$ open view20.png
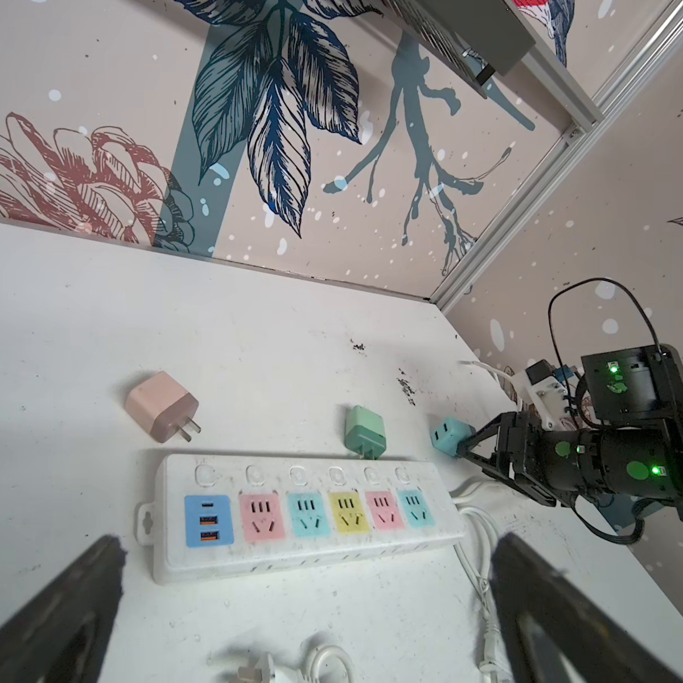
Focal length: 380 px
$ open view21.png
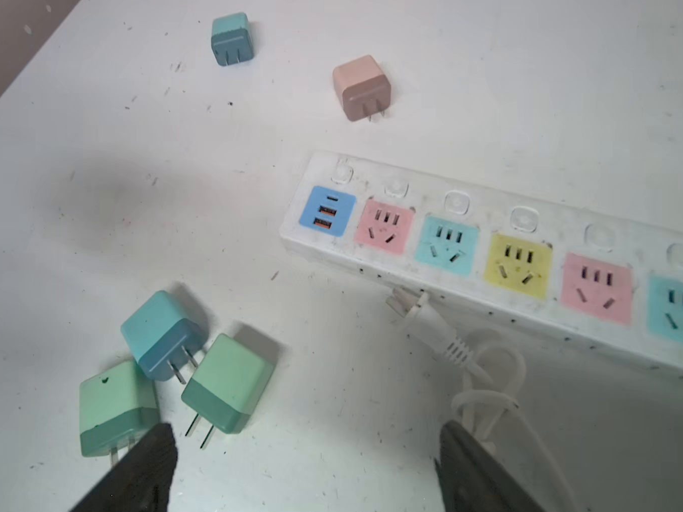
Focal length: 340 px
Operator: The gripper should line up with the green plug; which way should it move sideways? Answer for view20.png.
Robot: right
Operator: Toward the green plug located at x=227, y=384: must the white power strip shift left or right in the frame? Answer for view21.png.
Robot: left
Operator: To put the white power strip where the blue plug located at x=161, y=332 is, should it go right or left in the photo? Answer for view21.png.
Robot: left
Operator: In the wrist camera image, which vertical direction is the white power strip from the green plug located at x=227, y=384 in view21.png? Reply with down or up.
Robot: up
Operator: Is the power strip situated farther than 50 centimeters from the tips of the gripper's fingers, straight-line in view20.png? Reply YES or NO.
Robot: NO
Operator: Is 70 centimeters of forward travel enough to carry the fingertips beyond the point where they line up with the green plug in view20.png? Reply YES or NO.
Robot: YES
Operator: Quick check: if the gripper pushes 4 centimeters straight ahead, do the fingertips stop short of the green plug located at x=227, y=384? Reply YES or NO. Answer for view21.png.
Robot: YES
